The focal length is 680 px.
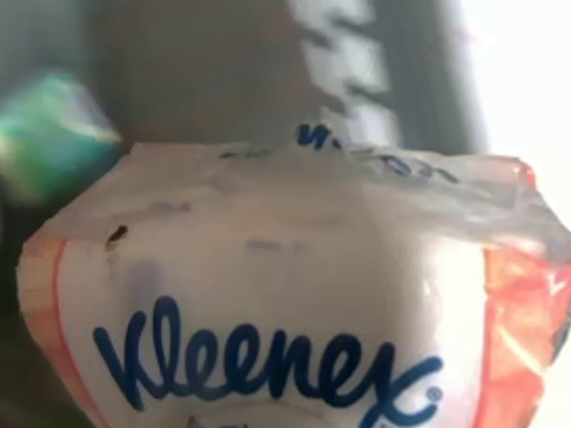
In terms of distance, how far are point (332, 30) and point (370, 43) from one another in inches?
0.90

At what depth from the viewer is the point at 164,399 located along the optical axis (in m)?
0.070

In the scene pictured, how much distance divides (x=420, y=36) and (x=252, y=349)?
290 mm

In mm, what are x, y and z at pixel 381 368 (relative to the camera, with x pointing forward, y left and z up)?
(65, -9, -14)

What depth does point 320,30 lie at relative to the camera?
35.8 cm

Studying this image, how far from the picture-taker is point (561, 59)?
0.537 m

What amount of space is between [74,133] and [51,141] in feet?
0.059

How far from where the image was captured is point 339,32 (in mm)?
353

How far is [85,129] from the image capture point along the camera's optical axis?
441mm

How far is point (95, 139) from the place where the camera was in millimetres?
444

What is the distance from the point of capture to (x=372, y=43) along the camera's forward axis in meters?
0.343

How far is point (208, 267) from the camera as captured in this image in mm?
68

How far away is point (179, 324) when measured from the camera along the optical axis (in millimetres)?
69

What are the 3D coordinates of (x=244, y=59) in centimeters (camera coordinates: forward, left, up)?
(39.0, 2.3, 8.9)

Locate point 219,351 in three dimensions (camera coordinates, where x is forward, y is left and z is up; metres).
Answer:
(0.068, 0.006, -0.013)

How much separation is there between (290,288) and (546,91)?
536 mm
